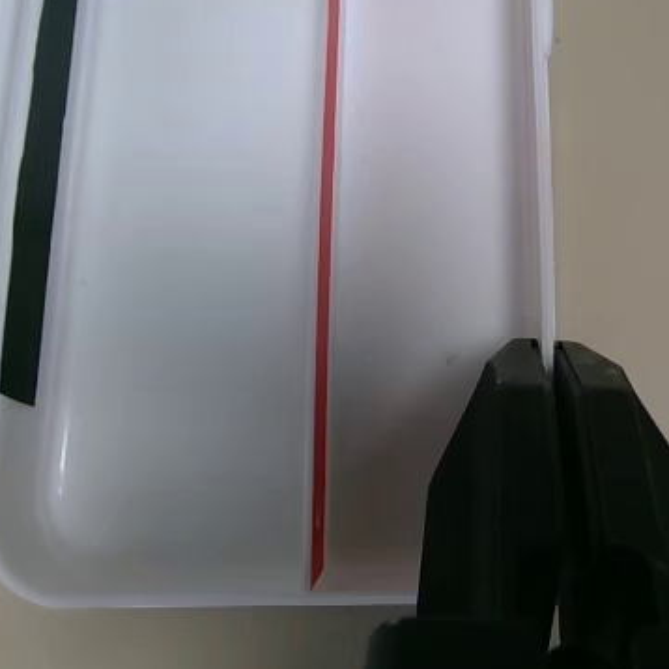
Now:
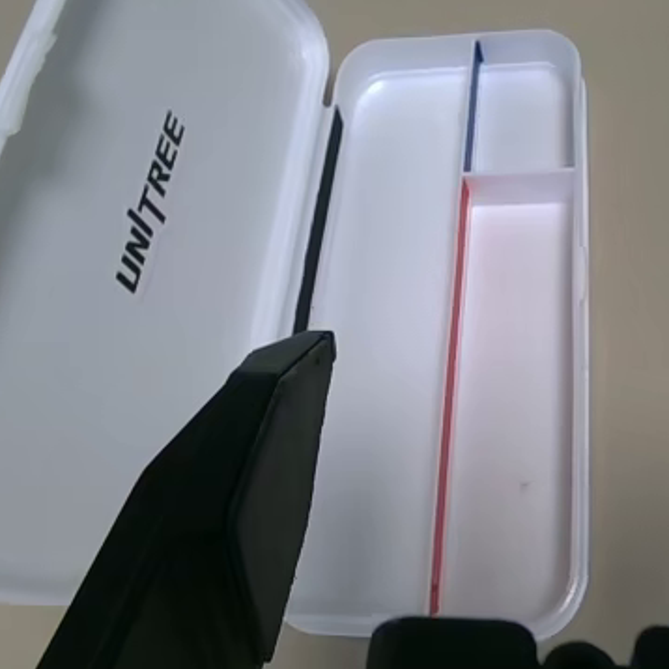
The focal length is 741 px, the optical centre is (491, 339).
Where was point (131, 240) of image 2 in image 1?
out of view
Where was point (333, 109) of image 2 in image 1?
out of view
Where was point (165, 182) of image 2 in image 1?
out of view
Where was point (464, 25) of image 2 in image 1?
out of view
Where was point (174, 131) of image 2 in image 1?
out of view
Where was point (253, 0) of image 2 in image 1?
out of view
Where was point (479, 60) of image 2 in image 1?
out of view
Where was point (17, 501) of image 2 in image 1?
out of view
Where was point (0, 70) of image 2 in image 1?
out of view
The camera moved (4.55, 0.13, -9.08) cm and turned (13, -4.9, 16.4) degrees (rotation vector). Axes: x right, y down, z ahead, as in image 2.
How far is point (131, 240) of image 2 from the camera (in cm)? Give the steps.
In image 1: out of view, so can't triangulate
Depth ≈ 18.5 cm
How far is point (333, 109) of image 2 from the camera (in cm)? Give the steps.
In image 1: out of view, so can't triangulate
Depth ≈ 25.7 cm
